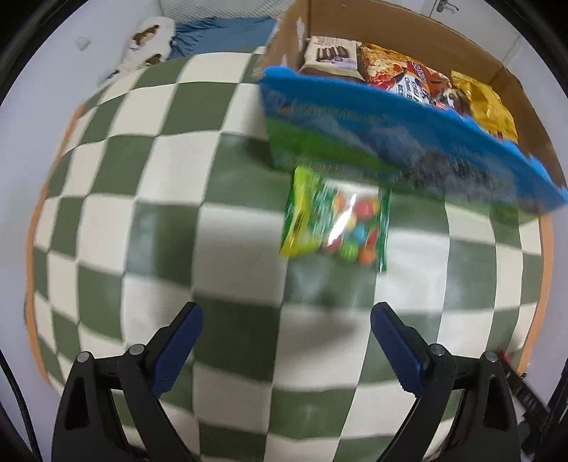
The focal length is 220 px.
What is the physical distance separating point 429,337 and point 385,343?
11.5cm

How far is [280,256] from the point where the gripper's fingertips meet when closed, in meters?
0.042

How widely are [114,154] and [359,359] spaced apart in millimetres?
313

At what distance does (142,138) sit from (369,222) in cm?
23.6

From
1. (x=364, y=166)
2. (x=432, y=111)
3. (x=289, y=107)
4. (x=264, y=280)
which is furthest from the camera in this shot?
(x=264, y=280)

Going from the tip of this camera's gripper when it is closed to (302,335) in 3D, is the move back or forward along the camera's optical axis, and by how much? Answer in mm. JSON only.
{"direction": "forward", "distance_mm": 29}

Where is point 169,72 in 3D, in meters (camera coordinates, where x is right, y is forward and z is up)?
(-0.145, 0.180, 0.208)

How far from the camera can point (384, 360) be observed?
0.155 meters

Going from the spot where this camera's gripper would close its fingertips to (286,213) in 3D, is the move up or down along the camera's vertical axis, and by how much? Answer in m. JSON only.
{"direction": "up", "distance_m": 0.056}

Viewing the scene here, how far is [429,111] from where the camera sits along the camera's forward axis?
0.068 metres

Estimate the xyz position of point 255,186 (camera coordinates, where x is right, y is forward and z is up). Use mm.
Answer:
(-25, 172, 44)

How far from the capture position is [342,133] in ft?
0.351

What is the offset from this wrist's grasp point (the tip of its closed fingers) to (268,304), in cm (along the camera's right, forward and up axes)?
(-1.3, 3.1, -1.4)

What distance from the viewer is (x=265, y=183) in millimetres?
173

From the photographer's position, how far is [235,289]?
162 mm

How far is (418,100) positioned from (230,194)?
210mm

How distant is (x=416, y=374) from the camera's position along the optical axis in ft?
0.182

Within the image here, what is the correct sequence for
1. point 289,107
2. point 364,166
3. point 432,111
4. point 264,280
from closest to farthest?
1. point 432,111
2. point 289,107
3. point 364,166
4. point 264,280

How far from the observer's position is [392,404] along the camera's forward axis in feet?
0.487

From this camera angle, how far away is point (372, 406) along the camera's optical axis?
15.0 cm

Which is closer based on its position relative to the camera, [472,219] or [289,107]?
[289,107]

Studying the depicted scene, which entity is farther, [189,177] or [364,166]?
[189,177]

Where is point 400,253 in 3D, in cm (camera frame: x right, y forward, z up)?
(9.7, 16.6, -1.1)

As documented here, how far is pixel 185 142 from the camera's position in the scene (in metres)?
0.174

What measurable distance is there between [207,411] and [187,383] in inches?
1.44

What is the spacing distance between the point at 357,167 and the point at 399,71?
0.159 m

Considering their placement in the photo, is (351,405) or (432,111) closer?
(432,111)
